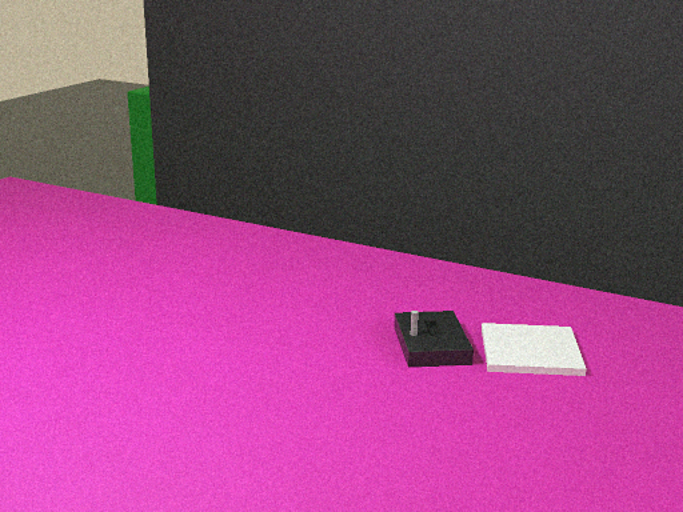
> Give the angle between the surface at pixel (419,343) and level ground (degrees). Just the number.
0
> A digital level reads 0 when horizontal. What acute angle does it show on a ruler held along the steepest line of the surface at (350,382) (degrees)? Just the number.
0
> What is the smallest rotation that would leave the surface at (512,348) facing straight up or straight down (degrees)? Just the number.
0
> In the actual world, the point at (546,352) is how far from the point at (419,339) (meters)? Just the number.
0.11
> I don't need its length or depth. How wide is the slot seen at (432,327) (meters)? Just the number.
0.01
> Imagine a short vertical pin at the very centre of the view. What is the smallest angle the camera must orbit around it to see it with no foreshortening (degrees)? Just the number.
21
